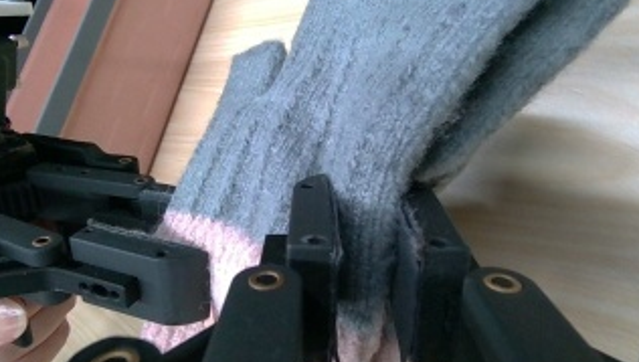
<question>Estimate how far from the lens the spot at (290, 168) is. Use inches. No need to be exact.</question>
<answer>4 inches</answer>
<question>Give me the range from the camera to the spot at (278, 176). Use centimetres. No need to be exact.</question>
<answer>12 centimetres</answer>
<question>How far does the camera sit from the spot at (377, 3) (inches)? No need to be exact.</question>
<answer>5 inches</answer>
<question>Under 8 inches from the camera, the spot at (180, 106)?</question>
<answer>No</answer>
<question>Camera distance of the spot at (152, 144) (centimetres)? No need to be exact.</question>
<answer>36 centimetres</answer>
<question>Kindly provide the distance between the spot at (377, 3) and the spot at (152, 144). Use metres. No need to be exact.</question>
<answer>0.28 metres</answer>
